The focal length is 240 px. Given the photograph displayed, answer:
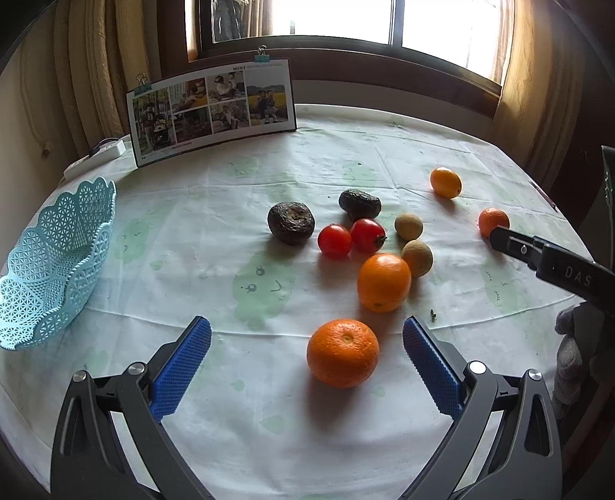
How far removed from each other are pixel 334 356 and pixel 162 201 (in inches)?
10.03

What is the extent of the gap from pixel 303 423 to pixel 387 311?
0.089 metres

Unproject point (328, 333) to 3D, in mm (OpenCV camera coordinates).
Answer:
(12, 42, 117)

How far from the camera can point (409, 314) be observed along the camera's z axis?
15.5 centimetres

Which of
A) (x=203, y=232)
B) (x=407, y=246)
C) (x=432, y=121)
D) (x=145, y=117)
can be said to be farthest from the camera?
(x=432, y=121)

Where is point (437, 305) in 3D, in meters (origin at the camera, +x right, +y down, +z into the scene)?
(0.102, 0.041, 0.159)

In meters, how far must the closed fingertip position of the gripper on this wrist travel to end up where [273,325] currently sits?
0.030

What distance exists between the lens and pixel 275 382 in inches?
4.86

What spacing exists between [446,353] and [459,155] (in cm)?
45.4

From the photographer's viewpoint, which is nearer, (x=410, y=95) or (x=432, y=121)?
(x=410, y=95)

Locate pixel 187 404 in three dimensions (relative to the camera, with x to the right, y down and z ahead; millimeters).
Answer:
(-71, 92, 109)

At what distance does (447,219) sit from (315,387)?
21.9 cm

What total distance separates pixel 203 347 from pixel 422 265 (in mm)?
156

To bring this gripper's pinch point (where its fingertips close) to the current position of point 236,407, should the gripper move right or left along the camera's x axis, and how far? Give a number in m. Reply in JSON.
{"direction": "left", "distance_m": 0.040}

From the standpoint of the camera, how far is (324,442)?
3.89 inches

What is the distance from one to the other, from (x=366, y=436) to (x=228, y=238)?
184mm

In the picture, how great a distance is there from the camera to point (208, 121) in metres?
0.326

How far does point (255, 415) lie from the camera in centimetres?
10.9

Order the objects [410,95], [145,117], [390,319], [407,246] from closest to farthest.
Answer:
[390,319], [407,246], [145,117], [410,95]

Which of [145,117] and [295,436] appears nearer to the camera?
[295,436]

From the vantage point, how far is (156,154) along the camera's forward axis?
31.7 cm

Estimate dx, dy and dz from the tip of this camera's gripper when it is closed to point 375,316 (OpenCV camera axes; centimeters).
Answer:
(4.9, 0.9, 2.4)

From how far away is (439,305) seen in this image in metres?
0.159

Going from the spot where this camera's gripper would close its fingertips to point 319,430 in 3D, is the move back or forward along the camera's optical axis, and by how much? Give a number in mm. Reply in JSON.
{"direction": "back", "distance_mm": 27}

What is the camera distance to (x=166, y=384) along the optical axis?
64 millimetres

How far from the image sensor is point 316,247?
0.640 feet

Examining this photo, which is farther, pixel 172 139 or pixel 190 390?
pixel 172 139
